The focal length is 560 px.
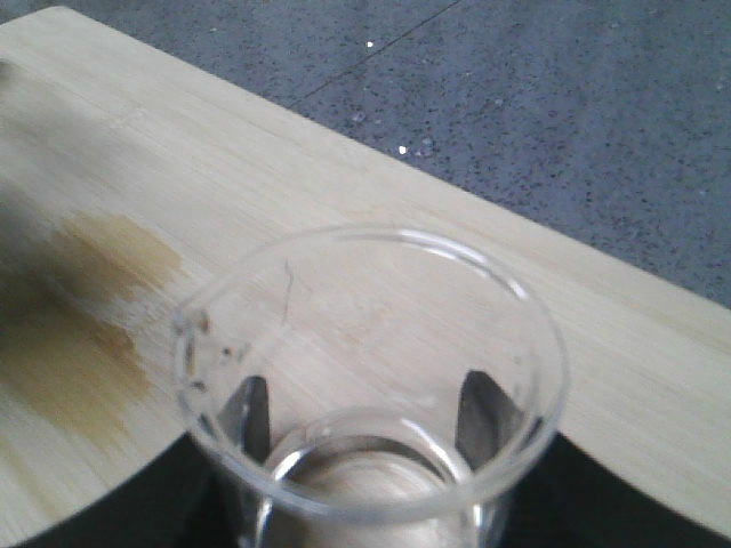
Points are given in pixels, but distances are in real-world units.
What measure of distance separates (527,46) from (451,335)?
22.2 centimetres

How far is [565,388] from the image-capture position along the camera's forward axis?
0.452 ft

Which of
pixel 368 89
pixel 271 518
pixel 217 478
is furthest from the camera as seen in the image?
pixel 368 89

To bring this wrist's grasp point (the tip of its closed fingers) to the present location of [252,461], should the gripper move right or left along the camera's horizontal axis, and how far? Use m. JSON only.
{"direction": "left", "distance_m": 0.021}

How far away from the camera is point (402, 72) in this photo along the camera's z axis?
293 mm

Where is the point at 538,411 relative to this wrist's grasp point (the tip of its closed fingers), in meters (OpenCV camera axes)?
(0.040, 0.004, 0.017)

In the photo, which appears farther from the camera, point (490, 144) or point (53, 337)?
point (490, 144)

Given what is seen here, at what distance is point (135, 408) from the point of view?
5.40 inches

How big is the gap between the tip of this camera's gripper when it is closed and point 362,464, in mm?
13

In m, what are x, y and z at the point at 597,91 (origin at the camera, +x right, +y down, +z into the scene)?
(0.112, -0.084, 0.278)

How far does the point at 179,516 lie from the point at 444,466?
0.062 m

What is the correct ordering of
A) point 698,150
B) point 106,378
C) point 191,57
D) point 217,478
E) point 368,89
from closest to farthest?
point 217,478 → point 106,378 → point 698,150 → point 368,89 → point 191,57

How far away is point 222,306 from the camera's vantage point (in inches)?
6.29

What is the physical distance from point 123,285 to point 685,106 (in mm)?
257

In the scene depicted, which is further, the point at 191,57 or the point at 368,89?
the point at 191,57

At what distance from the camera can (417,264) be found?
0.171 meters

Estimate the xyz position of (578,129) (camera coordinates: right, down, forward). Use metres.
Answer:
(0.094, -0.060, 0.254)

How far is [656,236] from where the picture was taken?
205 mm

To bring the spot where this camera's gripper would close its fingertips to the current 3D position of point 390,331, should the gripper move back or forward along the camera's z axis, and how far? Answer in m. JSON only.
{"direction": "forward", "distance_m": 0.037}

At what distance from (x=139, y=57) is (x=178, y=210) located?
120 millimetres

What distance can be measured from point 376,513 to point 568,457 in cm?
4.2

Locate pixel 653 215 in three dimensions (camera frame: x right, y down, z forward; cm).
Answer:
(10.7, -1.8, 21.3)

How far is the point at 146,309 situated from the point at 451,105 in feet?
0.576

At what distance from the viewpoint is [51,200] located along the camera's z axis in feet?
0.636

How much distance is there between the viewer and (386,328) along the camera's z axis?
15.5 cm

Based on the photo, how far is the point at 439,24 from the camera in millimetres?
334

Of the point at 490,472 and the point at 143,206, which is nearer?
the point at 490,472
